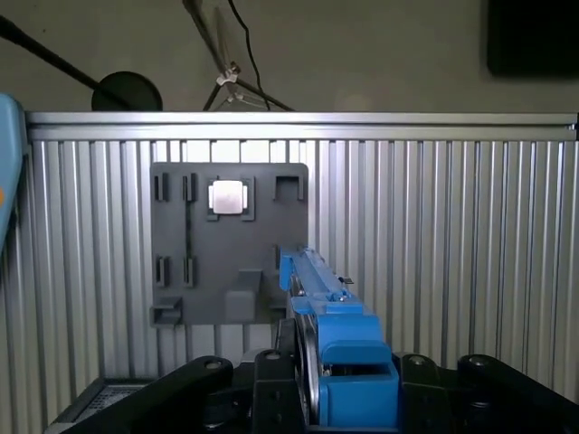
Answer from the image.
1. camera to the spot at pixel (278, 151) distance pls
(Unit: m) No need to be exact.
about 0.47m
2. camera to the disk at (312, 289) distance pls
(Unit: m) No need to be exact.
about 0.14m
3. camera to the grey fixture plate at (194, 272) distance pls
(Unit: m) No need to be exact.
about 0.47m
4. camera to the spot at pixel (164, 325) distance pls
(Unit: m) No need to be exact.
about 0.44m
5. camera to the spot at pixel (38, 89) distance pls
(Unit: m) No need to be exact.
about 1.26m
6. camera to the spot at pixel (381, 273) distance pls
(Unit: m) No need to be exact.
about 0.49m
